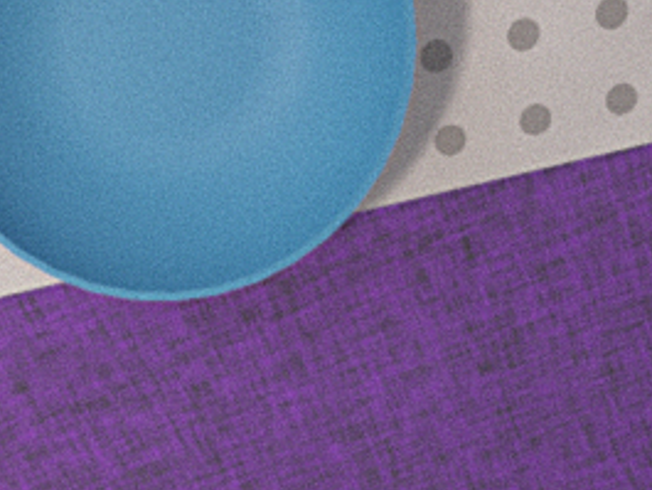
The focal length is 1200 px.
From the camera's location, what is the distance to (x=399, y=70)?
40.5 cm

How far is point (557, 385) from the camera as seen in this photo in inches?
19.22

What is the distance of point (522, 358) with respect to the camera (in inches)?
19.02

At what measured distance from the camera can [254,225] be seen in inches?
16.94

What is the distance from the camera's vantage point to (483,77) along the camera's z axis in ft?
1.464
